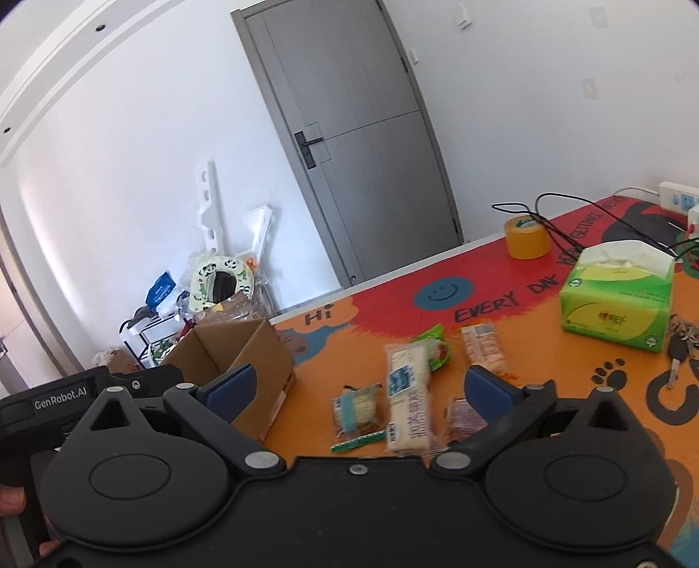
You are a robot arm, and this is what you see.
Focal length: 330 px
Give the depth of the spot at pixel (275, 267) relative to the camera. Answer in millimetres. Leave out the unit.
2060
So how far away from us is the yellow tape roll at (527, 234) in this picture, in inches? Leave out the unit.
19
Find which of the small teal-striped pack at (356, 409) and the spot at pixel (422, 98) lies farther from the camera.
spot at pixel (422, 98)
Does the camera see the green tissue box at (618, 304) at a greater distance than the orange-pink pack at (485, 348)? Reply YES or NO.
NO
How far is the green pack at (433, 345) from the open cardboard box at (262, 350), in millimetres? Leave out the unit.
198
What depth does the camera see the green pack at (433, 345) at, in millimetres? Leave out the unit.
351
